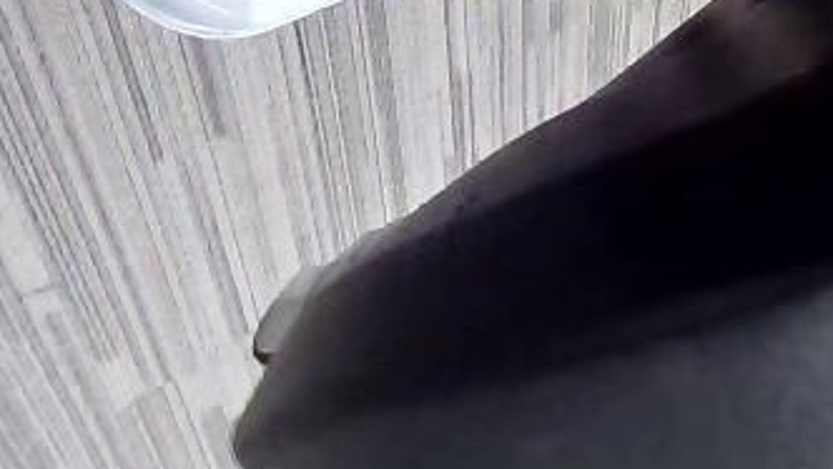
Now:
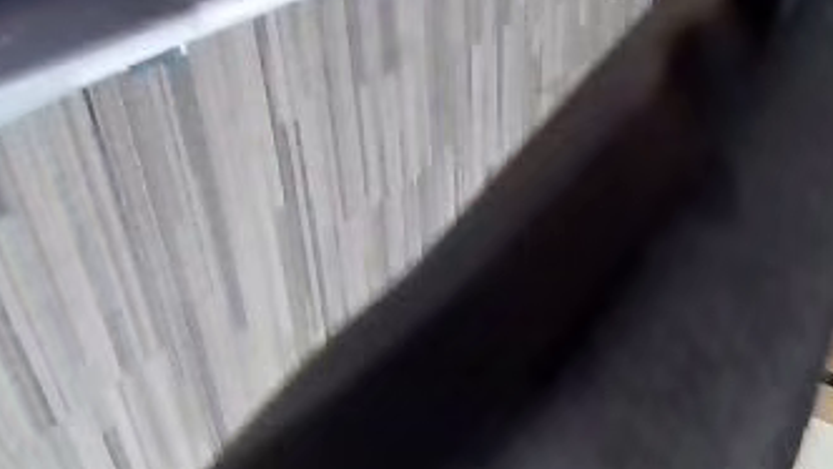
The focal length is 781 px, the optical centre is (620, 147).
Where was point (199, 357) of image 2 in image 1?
hidden
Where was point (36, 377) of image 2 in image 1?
[235, 288]
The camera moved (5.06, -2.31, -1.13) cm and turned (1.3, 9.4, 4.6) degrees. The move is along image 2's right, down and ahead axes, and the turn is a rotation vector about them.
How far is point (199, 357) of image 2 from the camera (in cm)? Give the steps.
Same point in image 1: hidden, so can't triangulate
Estimated depth ≈ 116.5 cm
